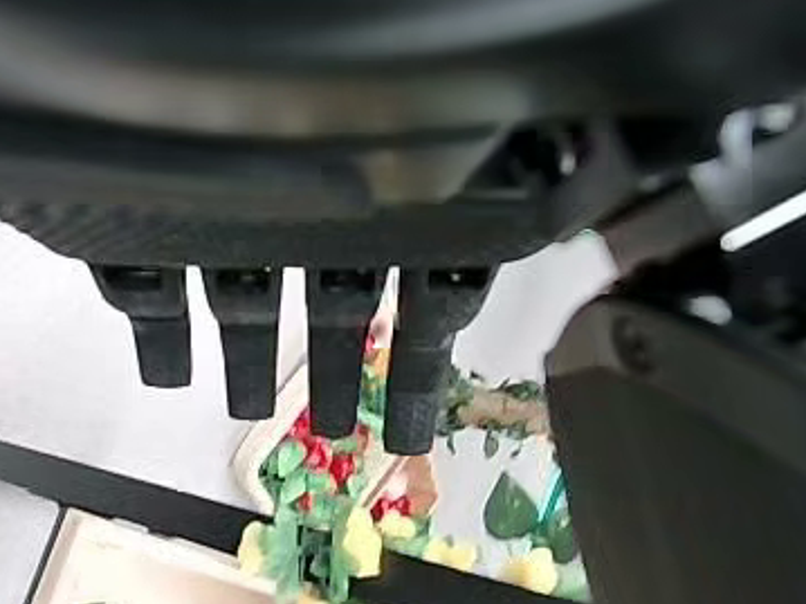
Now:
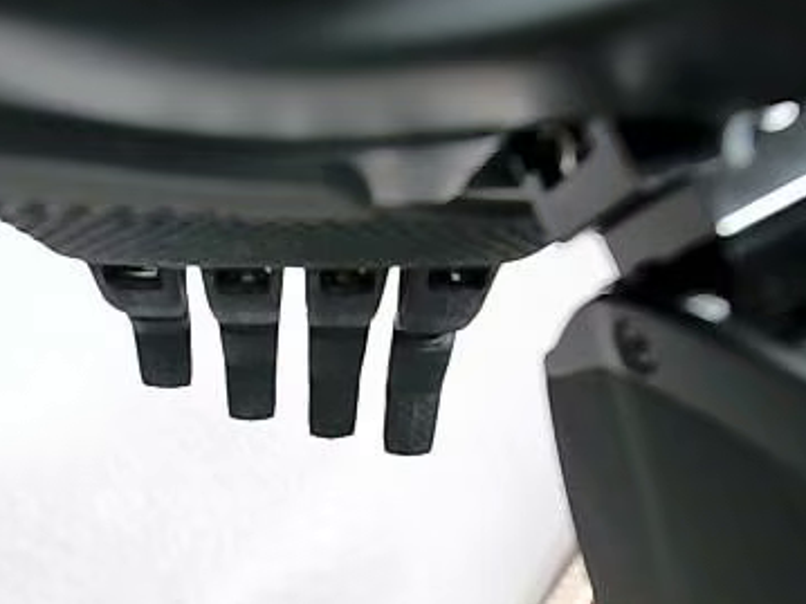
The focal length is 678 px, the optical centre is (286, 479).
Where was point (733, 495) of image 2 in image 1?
on the gripper
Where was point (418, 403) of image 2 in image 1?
on the gripper
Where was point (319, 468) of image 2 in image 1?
hidden
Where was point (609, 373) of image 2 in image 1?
on the gripper
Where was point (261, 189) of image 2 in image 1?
on the gripper
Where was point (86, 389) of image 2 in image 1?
out of view
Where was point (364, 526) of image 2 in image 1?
hidden
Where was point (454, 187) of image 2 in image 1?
on the gripper
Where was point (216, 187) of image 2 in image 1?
on the gripper
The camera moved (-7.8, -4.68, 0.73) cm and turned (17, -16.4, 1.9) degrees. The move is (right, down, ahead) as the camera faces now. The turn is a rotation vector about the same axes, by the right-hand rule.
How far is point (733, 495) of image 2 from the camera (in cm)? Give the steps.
Match in image 1: it moves with the camera, so can't triangulate
Depth ≈ 6.8 cm
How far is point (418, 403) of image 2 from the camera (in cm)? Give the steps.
Match in image 1: it moves with the camera, so can't triangulate
Depth ≈ 15.1 cm
